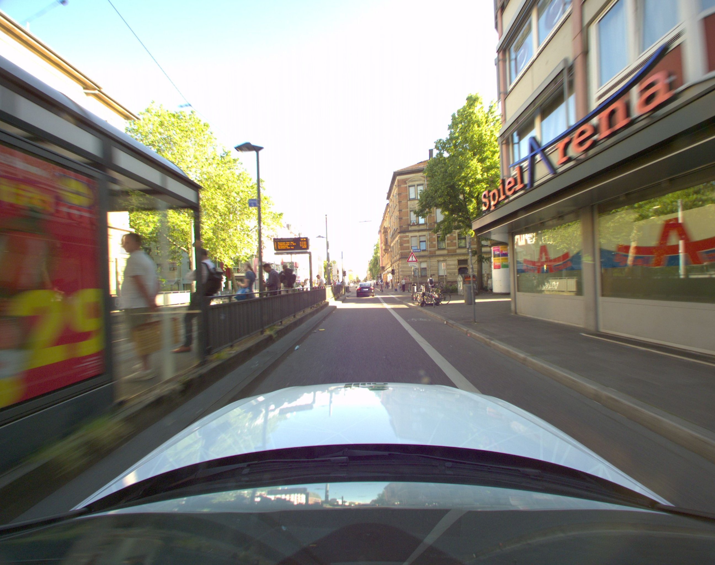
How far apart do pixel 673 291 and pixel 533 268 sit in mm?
3842

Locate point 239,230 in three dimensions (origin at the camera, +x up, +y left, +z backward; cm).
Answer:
(647, 1610, -3492)

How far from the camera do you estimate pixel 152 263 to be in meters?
3.36

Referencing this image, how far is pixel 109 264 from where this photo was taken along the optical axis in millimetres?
2434

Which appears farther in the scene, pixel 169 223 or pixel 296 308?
pixel 296 308

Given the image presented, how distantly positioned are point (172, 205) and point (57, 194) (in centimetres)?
201

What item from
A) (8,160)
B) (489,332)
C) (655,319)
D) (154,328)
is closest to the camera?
(8,160)

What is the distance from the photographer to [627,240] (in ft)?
18.1

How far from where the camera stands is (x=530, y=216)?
7.47 meters

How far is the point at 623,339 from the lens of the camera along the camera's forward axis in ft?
17.5

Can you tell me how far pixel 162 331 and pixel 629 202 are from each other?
9319 mm

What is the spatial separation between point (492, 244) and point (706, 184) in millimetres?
16725

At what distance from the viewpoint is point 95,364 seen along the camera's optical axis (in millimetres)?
2272

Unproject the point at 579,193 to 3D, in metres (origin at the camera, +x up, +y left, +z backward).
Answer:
(1.77, -4.45, -5.47)

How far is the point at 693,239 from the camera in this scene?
441cm

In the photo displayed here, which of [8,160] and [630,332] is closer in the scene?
[8,160]

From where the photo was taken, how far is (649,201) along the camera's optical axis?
19.9 ft

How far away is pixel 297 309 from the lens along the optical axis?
9317mm

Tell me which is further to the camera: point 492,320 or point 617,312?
point 492,320

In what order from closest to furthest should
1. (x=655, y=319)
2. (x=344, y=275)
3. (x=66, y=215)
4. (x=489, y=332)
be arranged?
1. (x=66, y=215)
2. (x=655, y=319)
3. (x=489, y=332)
4. (x=344, y=275)

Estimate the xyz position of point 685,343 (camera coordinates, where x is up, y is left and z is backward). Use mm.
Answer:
(-1050, -5521, -4581)

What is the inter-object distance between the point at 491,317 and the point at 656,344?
15.0 ft

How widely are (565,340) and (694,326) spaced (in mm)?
1789
